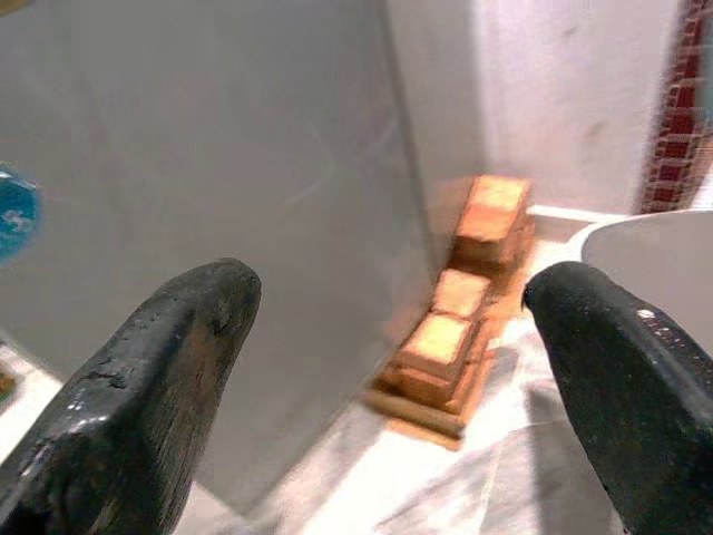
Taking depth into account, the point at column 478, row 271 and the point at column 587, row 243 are four hundred sixteen millimetres apart.
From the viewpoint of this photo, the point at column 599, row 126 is eight hundred twenty-one millimetres away.
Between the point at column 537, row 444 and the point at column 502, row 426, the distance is sixty-three millimetres.
